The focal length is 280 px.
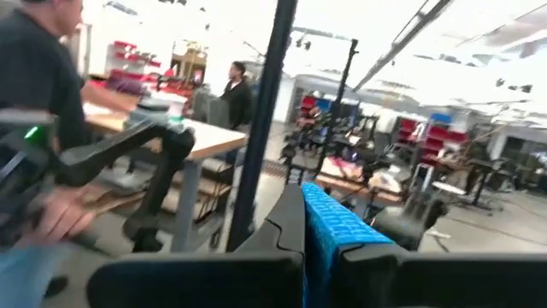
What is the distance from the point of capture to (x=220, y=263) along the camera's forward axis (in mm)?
33

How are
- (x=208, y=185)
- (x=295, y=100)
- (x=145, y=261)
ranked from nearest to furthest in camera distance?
(x=145, y=261)
(x=208, y=185)
(x=295, y=100)

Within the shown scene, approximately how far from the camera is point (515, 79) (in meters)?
4.80

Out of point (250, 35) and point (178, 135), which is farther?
point (250, 35)

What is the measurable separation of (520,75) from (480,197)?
226.8cm

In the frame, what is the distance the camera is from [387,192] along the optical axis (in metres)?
2.11

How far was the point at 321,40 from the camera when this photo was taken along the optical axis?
4.82 m

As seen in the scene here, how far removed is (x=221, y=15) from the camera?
476.8 cm

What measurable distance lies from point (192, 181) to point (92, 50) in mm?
4782

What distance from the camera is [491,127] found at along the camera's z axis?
4964 mm

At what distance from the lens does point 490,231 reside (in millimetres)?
3980

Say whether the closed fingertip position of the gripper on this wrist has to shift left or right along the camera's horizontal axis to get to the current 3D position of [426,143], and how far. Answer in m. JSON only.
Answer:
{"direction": "right", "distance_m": 2.915}

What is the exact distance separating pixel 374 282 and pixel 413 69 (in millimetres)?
5809

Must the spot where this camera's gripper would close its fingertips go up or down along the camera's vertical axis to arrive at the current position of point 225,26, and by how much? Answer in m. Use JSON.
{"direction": "up", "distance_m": 2.212}

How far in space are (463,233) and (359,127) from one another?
206.0 cm

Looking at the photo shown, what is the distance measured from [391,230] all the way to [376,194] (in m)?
1.82

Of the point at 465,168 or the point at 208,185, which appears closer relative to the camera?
the point at 208,185

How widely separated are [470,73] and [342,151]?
139.04 inches

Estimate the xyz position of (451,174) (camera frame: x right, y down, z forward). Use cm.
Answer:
(342.8, 44.3, 521.9)

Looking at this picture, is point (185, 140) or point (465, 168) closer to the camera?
point (185, 140)

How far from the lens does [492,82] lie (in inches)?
191.78

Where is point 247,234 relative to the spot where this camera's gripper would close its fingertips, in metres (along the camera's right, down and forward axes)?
(-0.068, 0.172, 0.523)

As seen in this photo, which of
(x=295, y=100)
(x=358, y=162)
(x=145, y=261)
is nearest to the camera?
(x=145, y=261)

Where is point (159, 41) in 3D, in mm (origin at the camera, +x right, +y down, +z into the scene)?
(-2030, -1978, 4911)

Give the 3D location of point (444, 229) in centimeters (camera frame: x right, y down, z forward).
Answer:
(237.4, 107.2, 375.5)

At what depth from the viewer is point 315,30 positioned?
4.80 m

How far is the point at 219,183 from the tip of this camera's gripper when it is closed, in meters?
1.84
